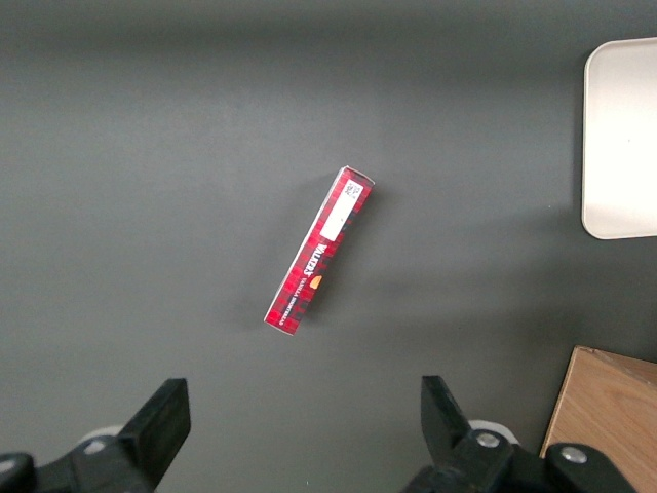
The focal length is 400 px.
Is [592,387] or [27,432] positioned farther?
[27,432]

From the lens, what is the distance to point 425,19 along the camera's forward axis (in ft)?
1.694

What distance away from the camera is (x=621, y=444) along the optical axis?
48.3 cm

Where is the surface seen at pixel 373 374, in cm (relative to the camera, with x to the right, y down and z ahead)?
(6.2, 18.2, 59.1)

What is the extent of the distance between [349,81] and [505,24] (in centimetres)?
21.7

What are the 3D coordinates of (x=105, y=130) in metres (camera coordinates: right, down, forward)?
(-0.306, -0.164, 0.536)

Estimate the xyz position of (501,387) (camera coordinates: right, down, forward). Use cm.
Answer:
(25.5, 20.4, 59.5)

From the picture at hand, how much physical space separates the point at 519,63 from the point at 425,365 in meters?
0.440

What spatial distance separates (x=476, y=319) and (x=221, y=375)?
0.384 metres

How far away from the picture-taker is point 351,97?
53.2 cm

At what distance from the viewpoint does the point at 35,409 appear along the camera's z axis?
59.3 cm

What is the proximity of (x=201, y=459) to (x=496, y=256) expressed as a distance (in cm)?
53.7

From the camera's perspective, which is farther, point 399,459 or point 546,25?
point 399,459

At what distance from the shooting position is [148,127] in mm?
536

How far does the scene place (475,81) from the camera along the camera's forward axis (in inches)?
20.82

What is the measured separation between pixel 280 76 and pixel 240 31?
76 millimetres

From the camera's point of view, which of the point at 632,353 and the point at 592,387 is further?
the point at 632,353

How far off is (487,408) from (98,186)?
0.654m

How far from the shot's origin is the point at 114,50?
52.1cm

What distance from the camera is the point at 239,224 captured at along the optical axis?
556mm

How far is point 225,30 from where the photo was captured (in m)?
0.518
